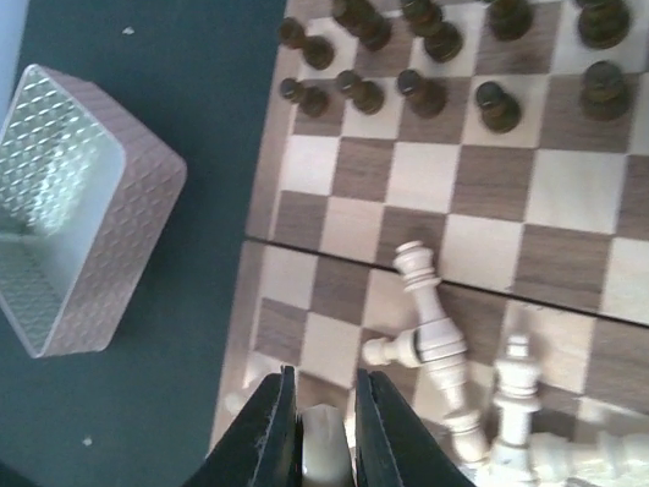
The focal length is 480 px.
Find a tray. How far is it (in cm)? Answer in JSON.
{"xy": [132, 235], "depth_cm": 33.0}
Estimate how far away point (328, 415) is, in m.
0.091
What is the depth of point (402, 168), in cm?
21.8
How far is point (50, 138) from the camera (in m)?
0.423
